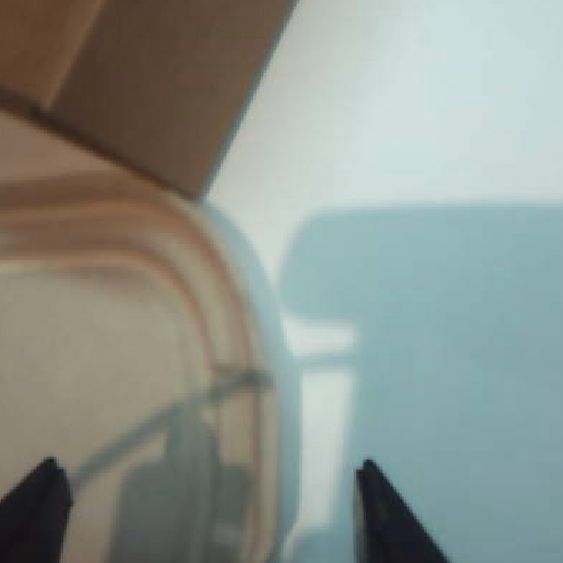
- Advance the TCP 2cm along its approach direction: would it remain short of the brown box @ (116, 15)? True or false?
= true
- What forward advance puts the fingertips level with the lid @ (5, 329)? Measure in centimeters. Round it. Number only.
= 7
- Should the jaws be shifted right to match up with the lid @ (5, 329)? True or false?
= false
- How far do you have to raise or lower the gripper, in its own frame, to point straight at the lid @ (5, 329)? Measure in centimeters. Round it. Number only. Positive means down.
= +3
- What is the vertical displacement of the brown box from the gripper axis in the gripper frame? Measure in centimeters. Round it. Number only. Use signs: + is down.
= -6
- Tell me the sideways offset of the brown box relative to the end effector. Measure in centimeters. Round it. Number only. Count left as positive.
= +2
